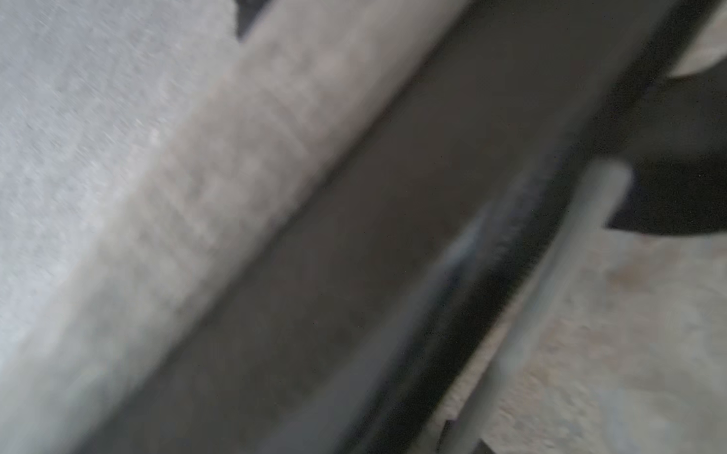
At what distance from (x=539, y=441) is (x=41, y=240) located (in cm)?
18.7

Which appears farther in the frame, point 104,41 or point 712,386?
point 104,41

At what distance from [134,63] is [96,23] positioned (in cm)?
2.8

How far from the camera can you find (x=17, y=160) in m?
0.12

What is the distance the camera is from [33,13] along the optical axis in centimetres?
13.1

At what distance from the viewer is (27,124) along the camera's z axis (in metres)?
0.12

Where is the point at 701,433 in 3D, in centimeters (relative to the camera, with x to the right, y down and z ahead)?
(8.5, 4.9, 9.3)

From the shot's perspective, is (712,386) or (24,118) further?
(24,118)

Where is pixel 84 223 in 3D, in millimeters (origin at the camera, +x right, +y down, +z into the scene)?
(-106, -1, 115)

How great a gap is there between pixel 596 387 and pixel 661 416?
1.5 centimetres

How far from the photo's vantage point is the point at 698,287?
99 millimetres

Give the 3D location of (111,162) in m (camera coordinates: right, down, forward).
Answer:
(-0.094, -0.022, 0.113)

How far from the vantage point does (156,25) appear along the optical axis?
113 mm

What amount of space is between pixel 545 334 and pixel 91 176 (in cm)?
16.3

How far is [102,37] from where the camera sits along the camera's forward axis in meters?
0.12

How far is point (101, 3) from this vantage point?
0.12 meters

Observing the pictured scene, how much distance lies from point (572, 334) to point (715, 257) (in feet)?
0.13

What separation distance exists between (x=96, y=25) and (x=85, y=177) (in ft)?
0.18

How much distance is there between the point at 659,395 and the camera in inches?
3.80

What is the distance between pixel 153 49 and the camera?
113 mm
